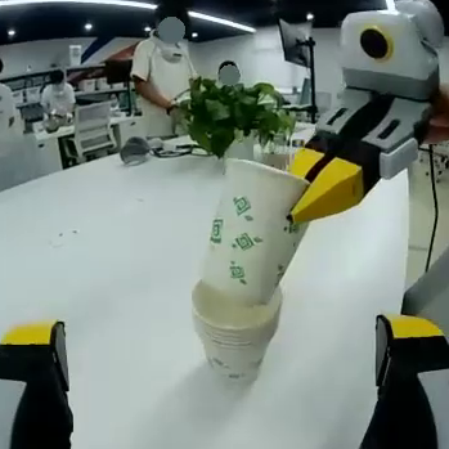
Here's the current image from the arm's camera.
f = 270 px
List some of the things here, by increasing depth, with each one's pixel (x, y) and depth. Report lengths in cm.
- green potted plant: [216, 115]; 77.0 cm
- black monitor: [295, 41]; 196.1 cm
- gray mesh chair: [93, 131]; 279.0 cm
- black monitor: [116, 71]; 363.3 cm

